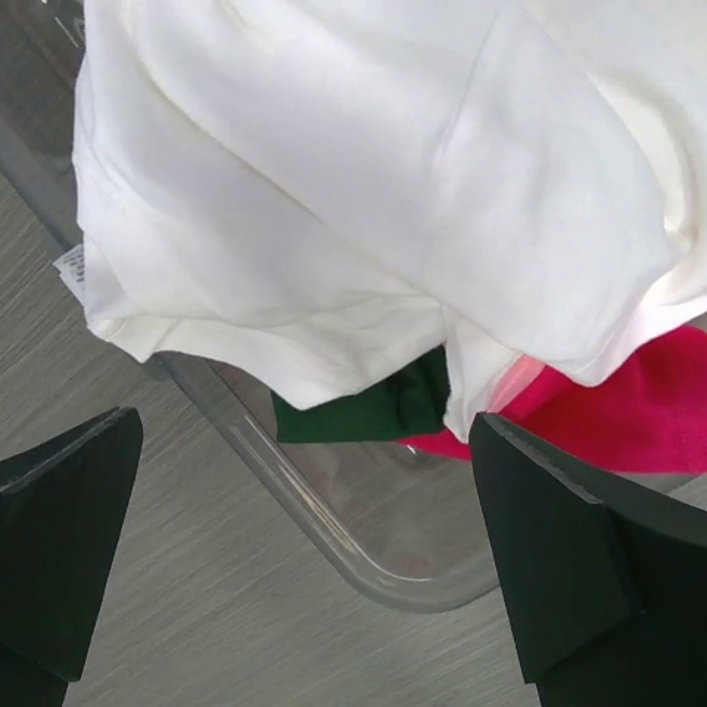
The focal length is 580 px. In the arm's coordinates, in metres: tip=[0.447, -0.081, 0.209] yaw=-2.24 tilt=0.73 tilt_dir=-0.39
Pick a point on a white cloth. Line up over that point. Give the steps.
White cloth: pixel (330, 190)
Going straight down, the gripper lands at: (352, 365)
Error right in the picture ≈ -0.003 m
Error up in the picture ≈ 0.062 m
Picture right, in the arm's axes = (cos(yaw), sin(yaw)) = (cos(-2.24), sin(-2.24)) = (-0.620, -0.784)
Picture up, in the arm's axes = (-sin(yaw), cos(yaw)) = (0.784, -0.620)
Move = error right * picture right + error up * picture up = -0.003 * (-0.620, -0.784) + 0.062 * (0.784, -0.620) = (0.050, -0.036) m
Target = tip + move = (0.447, -0.081) + (0.050, -0.036) = (0.497, -0.117) m
Length of the move = sqrt(0.050^2 + (-0.036)^2) = 0.062 m
Lined up before moving (within 0.02 m)? 0.062 >= 0.02, so no
